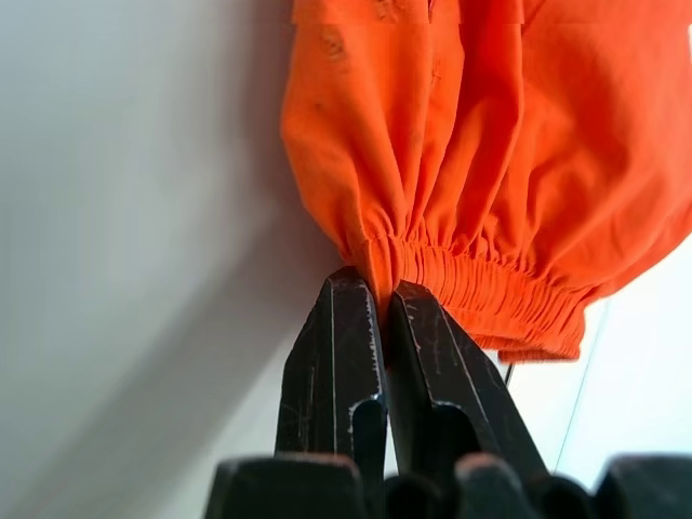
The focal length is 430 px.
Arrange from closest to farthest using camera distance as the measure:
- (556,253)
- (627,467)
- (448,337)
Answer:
(627,467), (448,337), (556,253)

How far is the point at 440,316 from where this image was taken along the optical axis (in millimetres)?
74

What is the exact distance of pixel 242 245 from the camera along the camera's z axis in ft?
0.31

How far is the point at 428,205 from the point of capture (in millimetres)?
103

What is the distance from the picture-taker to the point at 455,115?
0.10 metres

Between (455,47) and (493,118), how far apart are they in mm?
19

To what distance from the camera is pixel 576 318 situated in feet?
0.45

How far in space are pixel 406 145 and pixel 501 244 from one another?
1.75 inches

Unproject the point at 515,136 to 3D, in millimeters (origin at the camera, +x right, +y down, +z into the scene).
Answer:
(43, -30, 105)

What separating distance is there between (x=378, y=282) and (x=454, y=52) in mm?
58

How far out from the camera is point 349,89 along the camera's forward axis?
79 mm

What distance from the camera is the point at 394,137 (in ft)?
0.29

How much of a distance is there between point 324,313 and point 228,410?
0.159ft

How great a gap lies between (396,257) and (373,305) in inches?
0.59

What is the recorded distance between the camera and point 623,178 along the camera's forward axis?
0.392ft

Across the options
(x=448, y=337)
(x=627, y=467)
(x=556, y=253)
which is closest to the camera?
(x=627, y=467)

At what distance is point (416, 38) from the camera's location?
0.09 m

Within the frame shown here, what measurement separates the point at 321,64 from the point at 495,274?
7.2cm

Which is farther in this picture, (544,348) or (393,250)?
(544,348)

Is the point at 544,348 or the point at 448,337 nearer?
the point at 448,337

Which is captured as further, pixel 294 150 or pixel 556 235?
pixel 556 235

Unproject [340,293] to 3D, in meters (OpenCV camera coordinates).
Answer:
(0.000, 0.006, 0.077)

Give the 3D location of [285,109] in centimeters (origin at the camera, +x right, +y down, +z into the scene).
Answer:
(-1.1, -3.0, 8.5)
